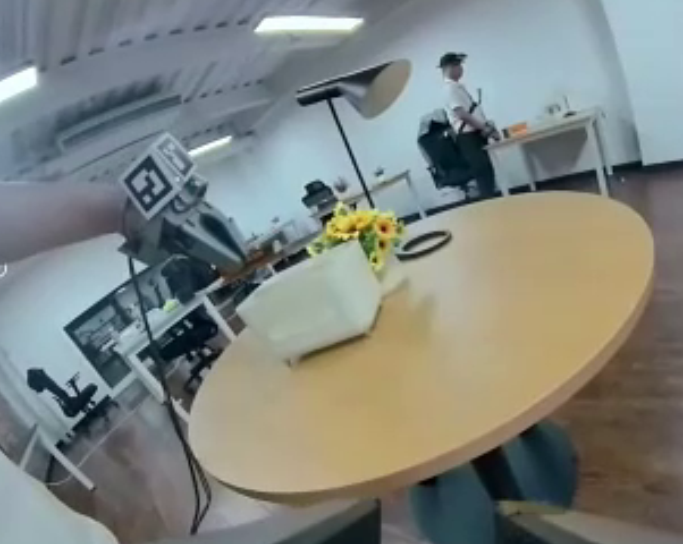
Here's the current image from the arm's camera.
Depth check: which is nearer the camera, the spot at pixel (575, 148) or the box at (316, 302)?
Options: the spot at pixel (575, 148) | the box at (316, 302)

the box at (316, 302)

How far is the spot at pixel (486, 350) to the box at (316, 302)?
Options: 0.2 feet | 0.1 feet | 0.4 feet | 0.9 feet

0.9 feet

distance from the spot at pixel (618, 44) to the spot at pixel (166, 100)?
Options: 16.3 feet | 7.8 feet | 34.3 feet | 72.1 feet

16.3 feet

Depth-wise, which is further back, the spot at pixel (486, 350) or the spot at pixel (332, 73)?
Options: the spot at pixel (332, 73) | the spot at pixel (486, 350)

the spot at pixel (332, 73)

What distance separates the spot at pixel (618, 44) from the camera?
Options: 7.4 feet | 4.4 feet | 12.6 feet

7.4 feet

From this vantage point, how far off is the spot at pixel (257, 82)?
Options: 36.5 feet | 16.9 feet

16.9 feet

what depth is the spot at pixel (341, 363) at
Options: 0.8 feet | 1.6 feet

1.6 feet

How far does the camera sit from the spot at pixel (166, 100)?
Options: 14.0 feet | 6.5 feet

14.0 feet

